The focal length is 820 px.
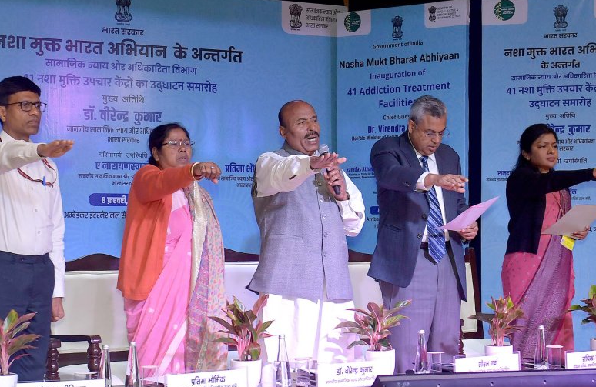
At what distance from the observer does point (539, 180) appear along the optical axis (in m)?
4.50

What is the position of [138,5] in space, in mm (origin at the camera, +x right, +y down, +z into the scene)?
(-1046, -1236, 5397)

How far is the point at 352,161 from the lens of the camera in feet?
18.9

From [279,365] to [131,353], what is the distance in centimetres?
47

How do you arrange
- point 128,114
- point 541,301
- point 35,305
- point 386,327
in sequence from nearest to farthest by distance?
point 386,327 < point 35,305 < point 541,301 < point 128,114

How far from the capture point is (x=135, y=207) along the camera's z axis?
3.46 metres

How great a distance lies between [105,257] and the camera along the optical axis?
5.01m

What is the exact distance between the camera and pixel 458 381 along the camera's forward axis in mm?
1358

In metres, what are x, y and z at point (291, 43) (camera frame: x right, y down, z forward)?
(-0.05, -1.06, 5.80)

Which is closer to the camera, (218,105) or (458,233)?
(458,233)

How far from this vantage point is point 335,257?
336cm

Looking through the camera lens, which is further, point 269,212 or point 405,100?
point 405,100

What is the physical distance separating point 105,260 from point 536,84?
3.02m

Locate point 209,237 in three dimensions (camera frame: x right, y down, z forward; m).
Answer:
(-0.38, 0.19, 3.55)

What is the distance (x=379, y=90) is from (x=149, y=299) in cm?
283

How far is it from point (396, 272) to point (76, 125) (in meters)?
2.70

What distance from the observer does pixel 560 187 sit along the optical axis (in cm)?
440

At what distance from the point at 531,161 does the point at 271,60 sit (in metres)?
2.00

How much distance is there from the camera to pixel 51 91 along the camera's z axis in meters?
5.17

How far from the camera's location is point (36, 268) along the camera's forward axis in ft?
11.0

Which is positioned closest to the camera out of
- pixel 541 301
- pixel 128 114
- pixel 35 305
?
pixel 35 305

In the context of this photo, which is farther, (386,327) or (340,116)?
(340,116)

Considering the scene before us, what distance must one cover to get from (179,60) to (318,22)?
1062 mm
